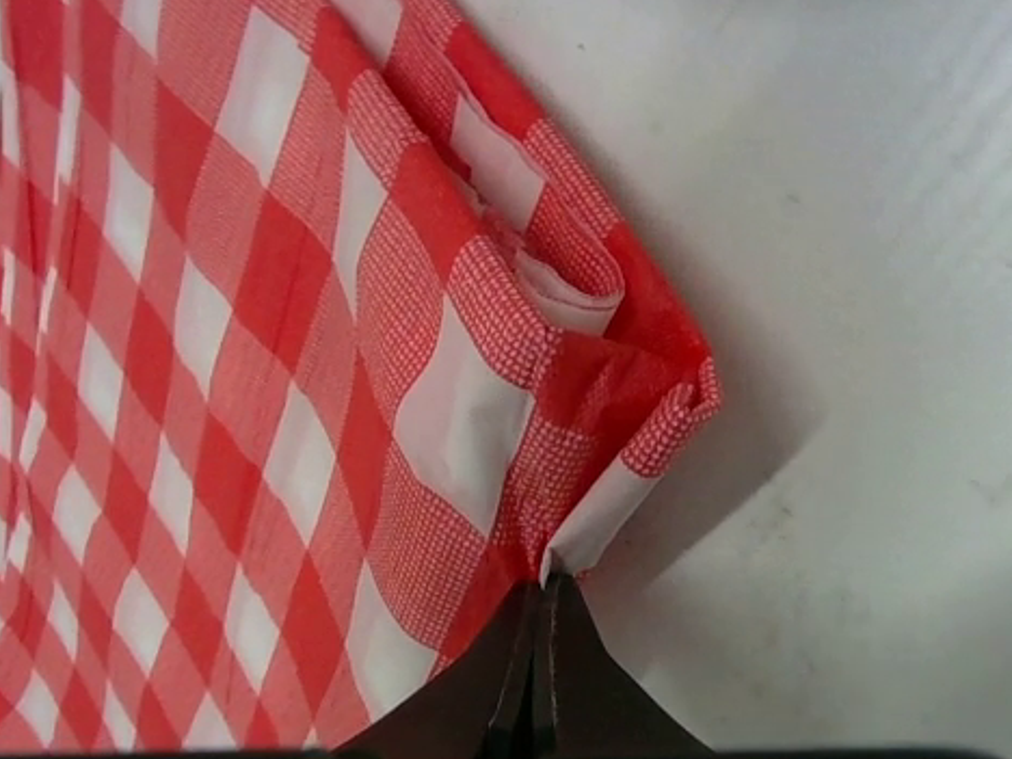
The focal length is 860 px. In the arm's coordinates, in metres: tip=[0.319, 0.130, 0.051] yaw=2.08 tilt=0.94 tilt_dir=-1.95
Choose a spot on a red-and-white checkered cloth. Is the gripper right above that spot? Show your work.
Red-and-white checkered cloth: pixel (336, 362)
Going straight down, the gripper lands at: (636, 564)
Error right in the image ≈ -0.068 m
Error up in the image ≈ 0.039 m
Image right, in the arm's axes = (cos(yaw), sin(yaw)) = (cos(2.08), sin(2.08)) = (-0.487, 0.873)
Image up, in the arm's axes = (-sin(yaw), cos(yaw)) = (-0.873, -0.487)
Move = error right × image right + error up × image up = -0.068 × (-0.487, 0.873) + 0.039 × (-0.873, -0.487) = (-0.001, -0.078) m
New position = tip + move = (0.319, 0.130) + (-0.001, -0.078) = (0.318, 0.052) m
Length of the move = √((-0.001)² + (-0.078)²) = 0.078 m
Lined up (within 0.02 m)? 0.078 ≥ 0.02, so no
